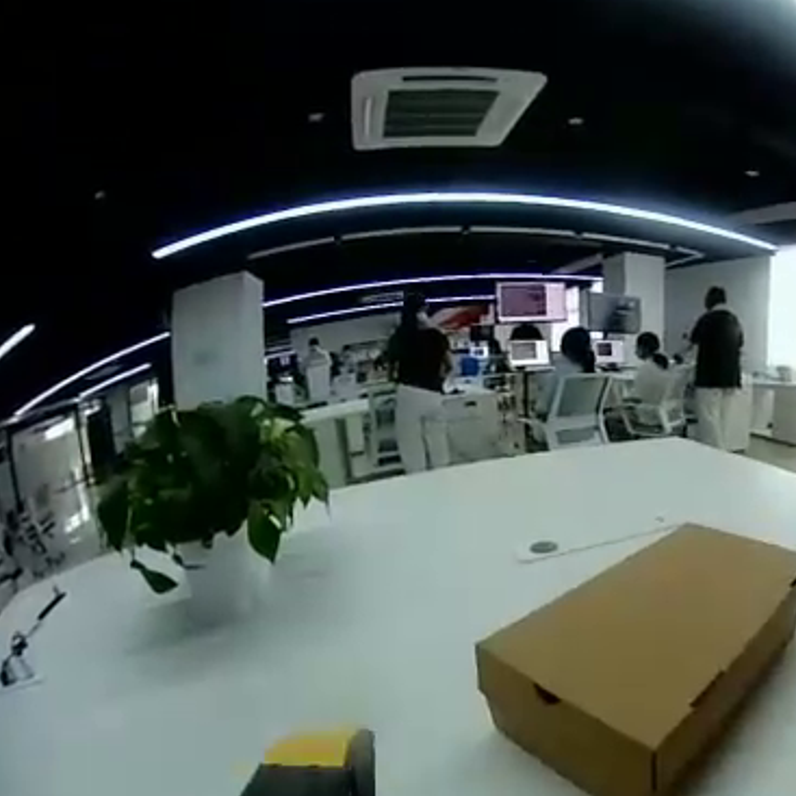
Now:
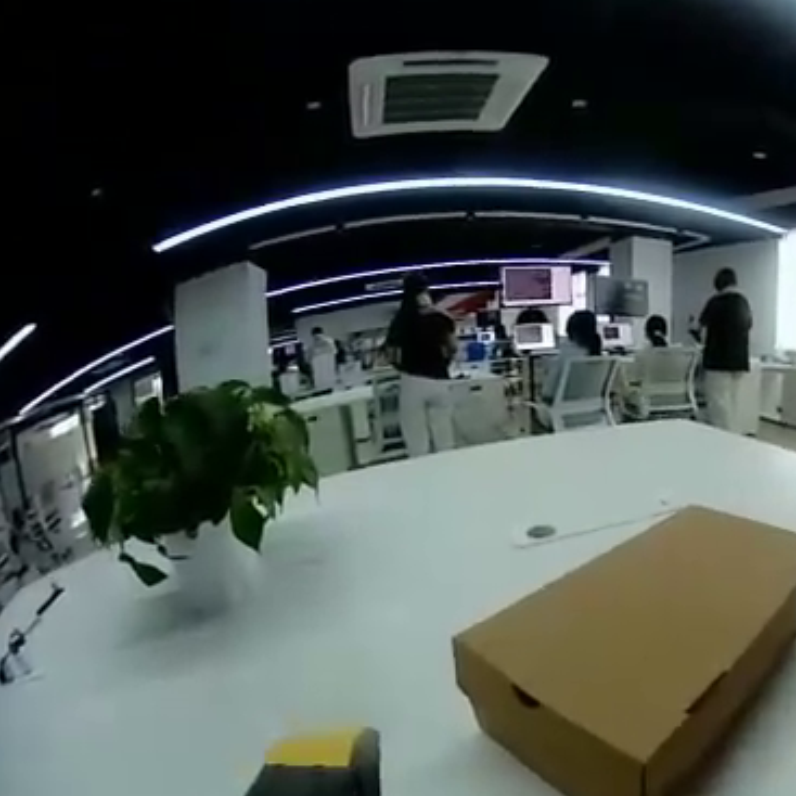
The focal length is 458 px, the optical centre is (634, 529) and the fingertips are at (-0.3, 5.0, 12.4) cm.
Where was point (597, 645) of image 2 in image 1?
[609, 648]
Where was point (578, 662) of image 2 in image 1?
[592, 663]
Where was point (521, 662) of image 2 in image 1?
[541, 665]
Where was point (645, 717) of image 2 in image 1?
[653, 709]
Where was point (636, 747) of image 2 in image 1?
[647, 736]
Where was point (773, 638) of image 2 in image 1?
[764, 645]
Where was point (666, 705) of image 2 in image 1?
[672, 701]
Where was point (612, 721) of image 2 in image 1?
[625, 713]
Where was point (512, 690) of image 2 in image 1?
[534, 689]
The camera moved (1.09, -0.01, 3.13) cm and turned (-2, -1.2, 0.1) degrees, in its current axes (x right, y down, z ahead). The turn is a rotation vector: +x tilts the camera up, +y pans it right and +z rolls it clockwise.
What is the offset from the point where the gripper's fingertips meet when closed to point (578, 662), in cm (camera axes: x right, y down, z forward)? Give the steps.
In image 1: (592, 663)
Lens distortion: small
With the camera's turn undone = (592, 663) rotated by (2, 1.2, -0.1) degrees = (602, 646)
Parallax in x = 602 - 578 = 24 px
Pixels from centre = 602 - 634 = -32 px
Depth = (focal length * move right - pixels from centre * move ahead) / parallax = (458 * 1.09 - (-32) * 3.13) / 24 = (499.22 - (-100.16)) / 24 = 599.38 / 24 = 25.0 cm
Right of the camera ~ -3.2 cm
Down from the camera ~ 7.5 cm
Offset = (right, down, depth) - fingertips = (-3.2, 7.5, 25.0) - (-0.3, 5.0, 12.4) = (-2.9, 2.5, 12.6) cm
If I closed now, would that point be between the fingertips? no
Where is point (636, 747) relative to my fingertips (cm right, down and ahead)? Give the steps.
In image 1: (647, 736)
Lens distortion: noticeable, but triangulation still works here
With the camera's turn undone = (647, 736) rotated by (2, 1.2, -0.1) degrees = (657, 717)
Parallax in y = 717 - 747 = -30 px
Pixels from centre = 717 - 529 = 188 px
Depth = (focal length * move down - pixels from centre * move ahead) / parallax = (458 * (-0.01) - 188 * 3.13) / (-30) = (-4.58 - 588.44) / (-30) = -593.02 / (-30) = 19.8 cm
Right of the camera ~ 0.1 cm
Down from the camera ~ 10.2 cm
Offset = (right, down, depth) - fingertips = (0.1, 10.2, 19.8) - (-0.3, 5.0, 12.4) = (0.4, 5.2, 7.4) cm
If I closed now, would that point be between the fingertips? no
